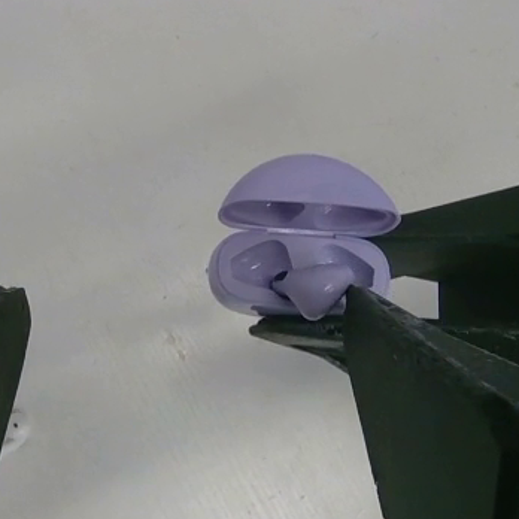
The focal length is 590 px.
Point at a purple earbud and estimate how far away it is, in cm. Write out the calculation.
Location: (315, 288)
Edges: (294, 304), (328, 264)
Span in the image = √((328 - 294)² + (304 - 264)²) = 52 px
Actual span ≈ 1.4 cm
Distance from the camera = focal length · actual span / span in the image = 590 · 1.4 / 52 = 15.9 cm
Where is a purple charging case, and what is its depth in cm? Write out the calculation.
Location: (307, 208)
Edges: (228, 226), (379, 249)
Span in the image = √((379 - 228)² + (249 - 226)²) = 153 px
Actual span ≈ 4.2 cm
Distance from the camera = focal length · actual span / span in the image = 590 · 4.2 / 153 = 16.2 cm
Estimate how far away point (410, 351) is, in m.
0.102
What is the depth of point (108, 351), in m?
0.382
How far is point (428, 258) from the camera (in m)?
0.173
